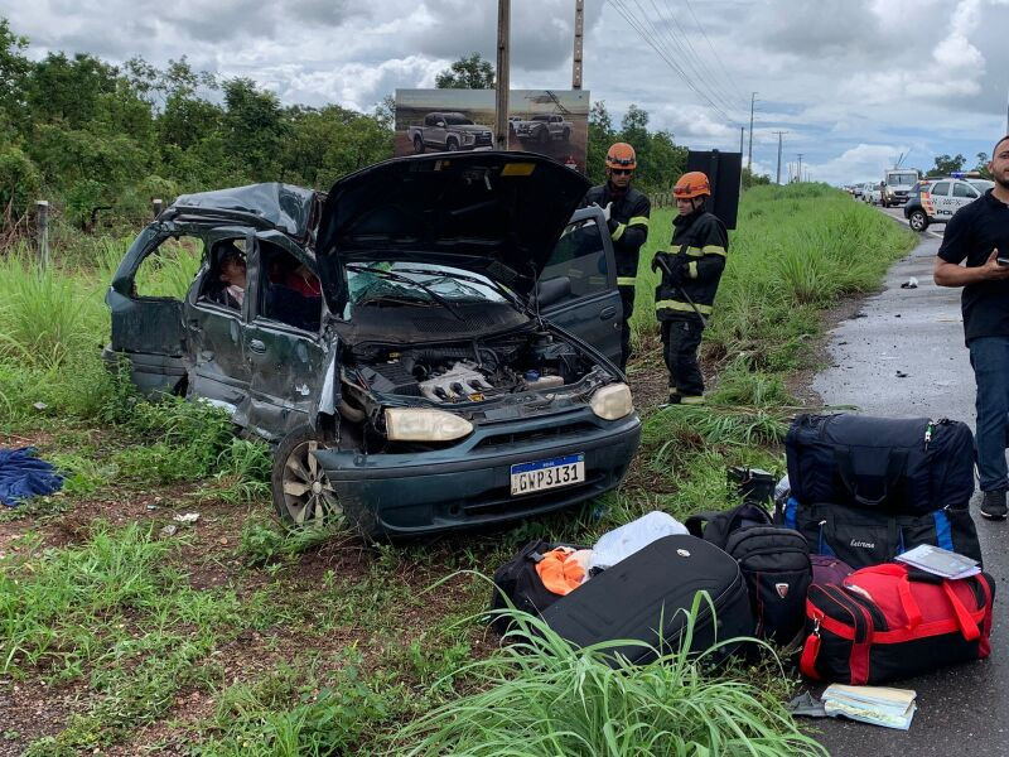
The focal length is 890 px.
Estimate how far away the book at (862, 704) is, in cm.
296.7
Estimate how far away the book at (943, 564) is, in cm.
323.0
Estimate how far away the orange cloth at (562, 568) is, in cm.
353.7
